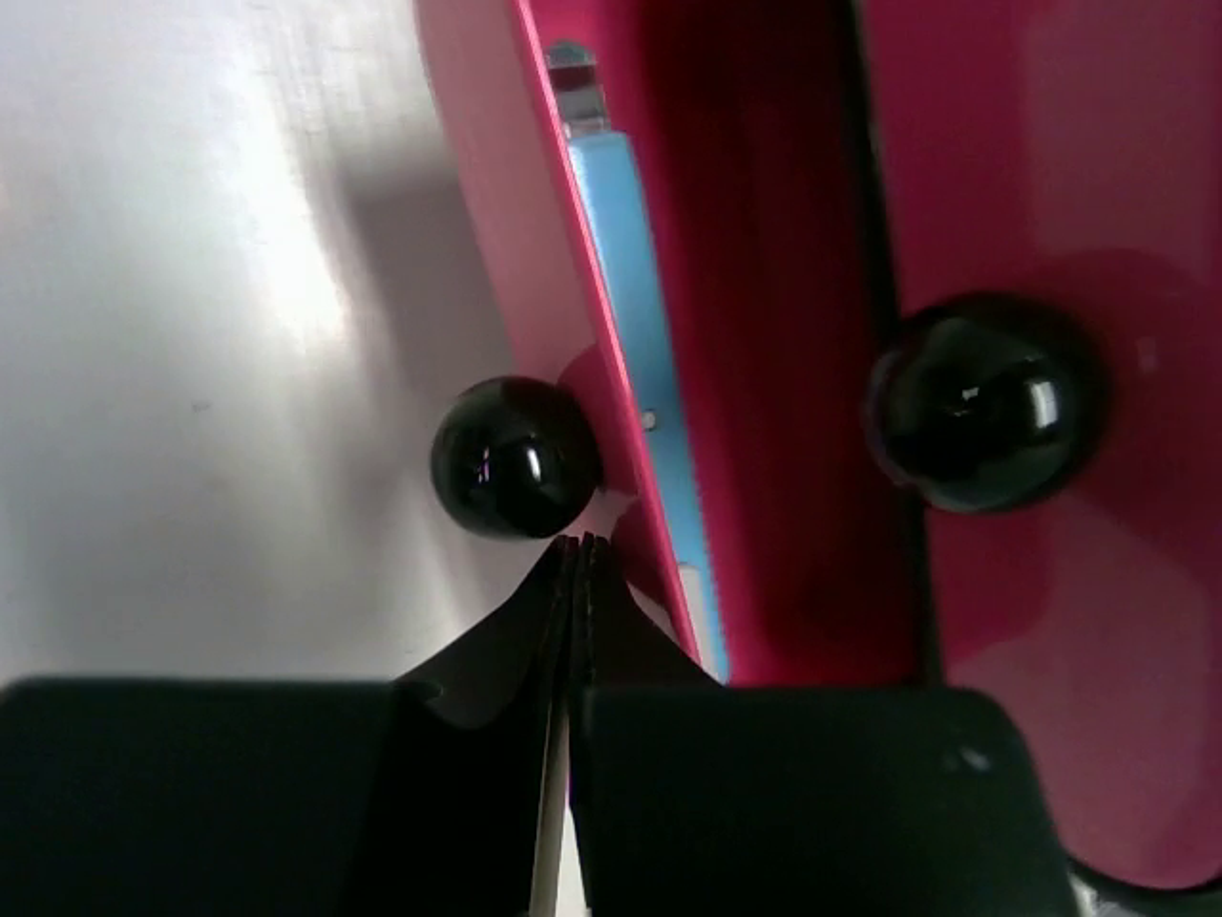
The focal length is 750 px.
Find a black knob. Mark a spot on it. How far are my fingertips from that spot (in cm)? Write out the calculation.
Where the fingertips would meet: at (579, 553), depth ≈ 14.9 cm
Black knob: at (516, 449), depth ≈ 12.5 cm
Ahead = object depth − fingertip depth = 12.5 − 14.9 = -2.4 cm
Right of the fingertips ≈ -0.9 cm
Down from the fingertips ≈ -2.0 cm
Total distance = √(ahead² + right² + down²) = √((-2.4)² + (-0.9)² + (-2.0)²) = 3.3 cm
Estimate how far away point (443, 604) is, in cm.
23.6
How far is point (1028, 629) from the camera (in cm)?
12.5
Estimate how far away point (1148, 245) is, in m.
0.090
